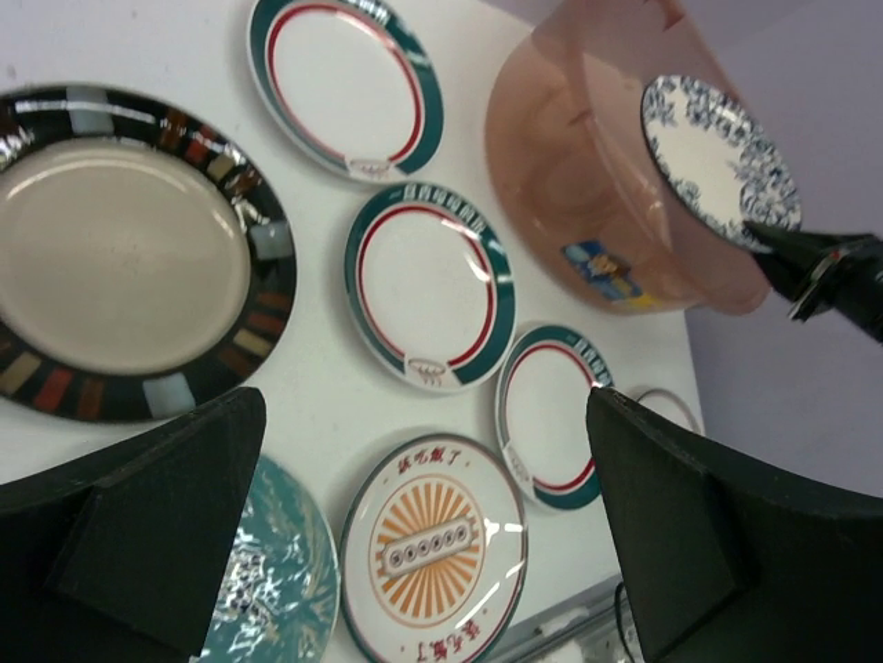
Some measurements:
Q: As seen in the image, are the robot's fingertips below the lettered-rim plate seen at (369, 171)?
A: Yes
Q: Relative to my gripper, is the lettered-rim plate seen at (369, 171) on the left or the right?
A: Left
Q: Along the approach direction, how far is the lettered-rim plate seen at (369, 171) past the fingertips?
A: 33.7 cm
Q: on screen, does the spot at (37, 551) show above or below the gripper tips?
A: Below
